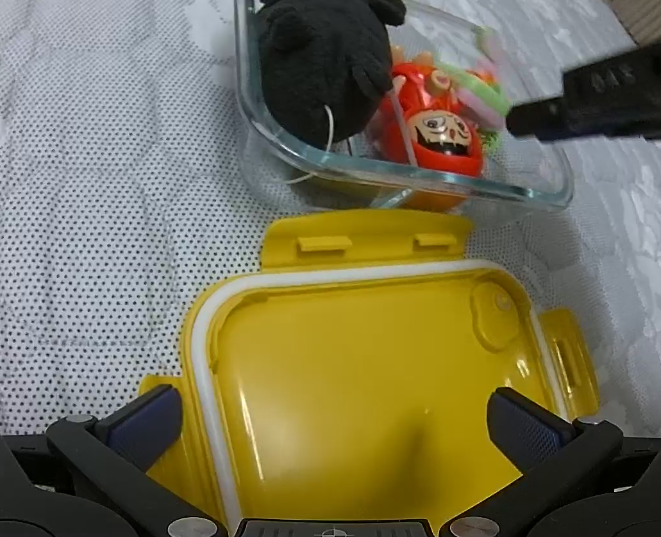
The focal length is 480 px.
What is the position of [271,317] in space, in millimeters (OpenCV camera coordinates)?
(-23, 19, 186)

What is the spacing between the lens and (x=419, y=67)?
0.234m

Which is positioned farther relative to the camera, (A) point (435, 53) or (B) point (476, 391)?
(A) point (435, 53)

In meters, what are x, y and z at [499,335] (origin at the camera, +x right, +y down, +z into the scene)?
(0.084, 0.033, 0.229)

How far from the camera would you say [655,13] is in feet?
4.028

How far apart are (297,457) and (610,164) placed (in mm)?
403

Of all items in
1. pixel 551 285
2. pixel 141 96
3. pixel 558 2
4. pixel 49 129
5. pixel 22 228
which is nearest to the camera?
pixel 22 228

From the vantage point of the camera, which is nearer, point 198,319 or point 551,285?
point 198,319

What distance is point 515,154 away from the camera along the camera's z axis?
12.51 inches

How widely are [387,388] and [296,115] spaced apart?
0.117 metres

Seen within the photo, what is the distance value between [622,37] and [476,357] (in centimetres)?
81.8

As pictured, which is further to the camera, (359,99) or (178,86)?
(178,86)

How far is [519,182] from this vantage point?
1.003ft

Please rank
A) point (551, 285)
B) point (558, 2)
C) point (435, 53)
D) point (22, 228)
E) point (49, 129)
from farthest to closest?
point (558, 2) → point (435, 53) → point (551, 285) → point (49, 129) → point (22, 228)

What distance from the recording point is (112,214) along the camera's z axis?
0.572ft

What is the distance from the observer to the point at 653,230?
390 millimetres

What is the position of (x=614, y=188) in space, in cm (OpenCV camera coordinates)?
(26.2, -7.5, 38.3)

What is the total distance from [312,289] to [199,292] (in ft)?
0.150

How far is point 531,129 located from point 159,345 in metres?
0.179

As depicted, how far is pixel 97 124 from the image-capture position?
0.186 m

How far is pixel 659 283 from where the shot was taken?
356 mm

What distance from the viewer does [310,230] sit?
7.70 inches

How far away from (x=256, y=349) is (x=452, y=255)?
115 mm
